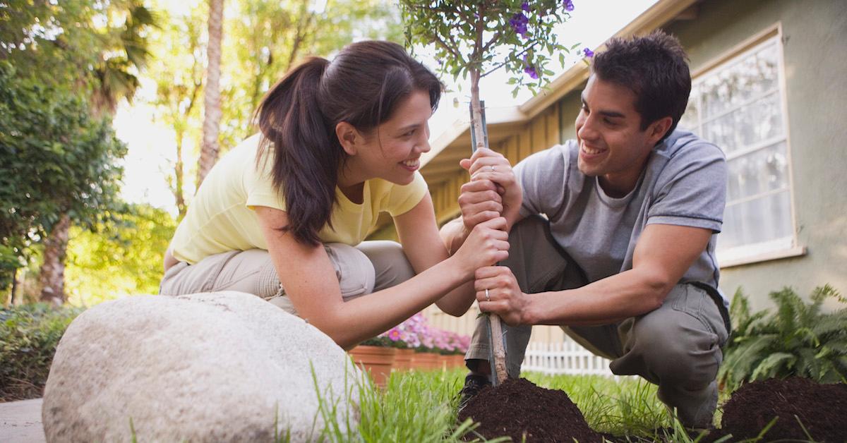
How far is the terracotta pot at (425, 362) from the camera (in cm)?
710.2
